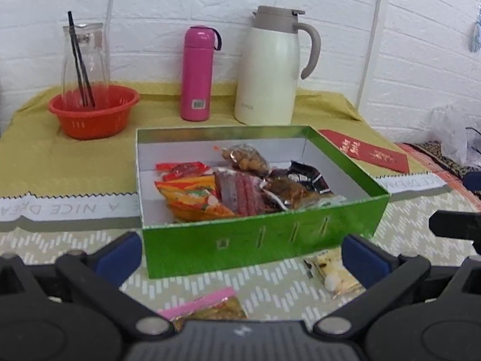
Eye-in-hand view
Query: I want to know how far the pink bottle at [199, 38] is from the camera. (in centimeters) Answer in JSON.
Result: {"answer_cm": 58.7}
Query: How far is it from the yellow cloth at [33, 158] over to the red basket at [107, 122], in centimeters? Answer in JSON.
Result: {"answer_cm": 15.1}
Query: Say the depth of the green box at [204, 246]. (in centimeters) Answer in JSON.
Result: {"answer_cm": 27.9}
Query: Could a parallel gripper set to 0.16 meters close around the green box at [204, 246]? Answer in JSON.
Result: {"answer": false}
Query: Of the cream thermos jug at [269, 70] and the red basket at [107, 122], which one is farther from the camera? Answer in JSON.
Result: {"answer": "cream thermos jug"}
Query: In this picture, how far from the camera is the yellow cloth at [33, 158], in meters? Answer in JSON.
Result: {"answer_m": 0.438}
